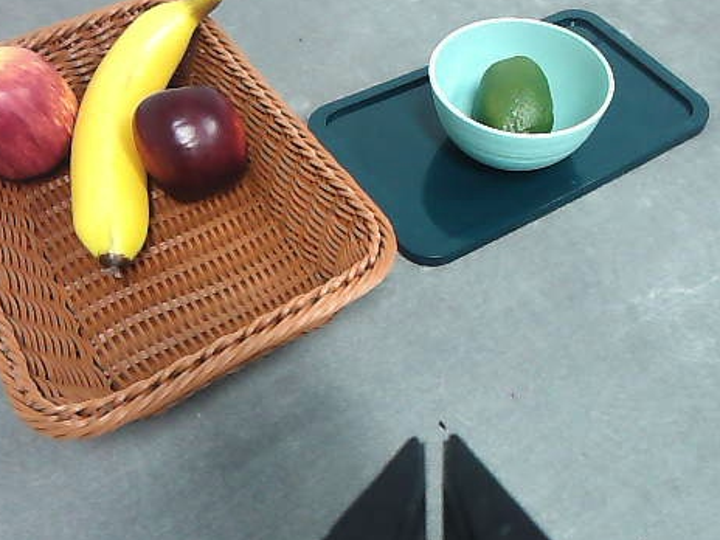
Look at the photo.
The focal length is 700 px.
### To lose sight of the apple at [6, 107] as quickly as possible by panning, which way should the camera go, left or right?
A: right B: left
A

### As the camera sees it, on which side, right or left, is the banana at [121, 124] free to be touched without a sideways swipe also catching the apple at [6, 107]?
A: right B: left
A

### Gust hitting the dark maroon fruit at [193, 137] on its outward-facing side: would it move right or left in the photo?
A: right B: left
A

